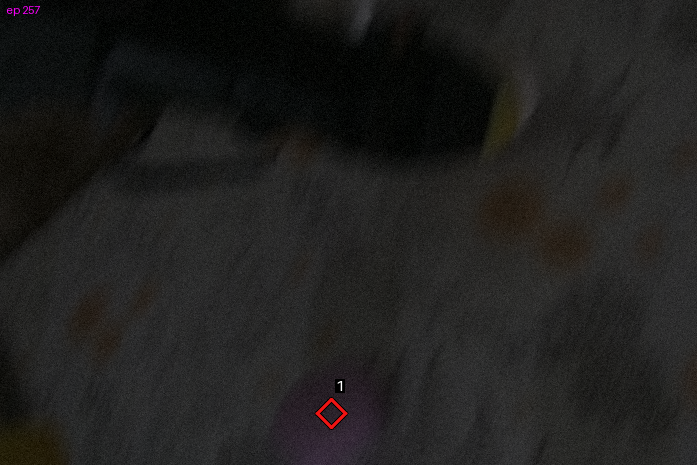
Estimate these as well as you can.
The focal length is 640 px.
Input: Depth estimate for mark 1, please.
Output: Approximately 12.6 inches.
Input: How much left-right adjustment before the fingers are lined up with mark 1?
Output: Left: 0.9 inches.
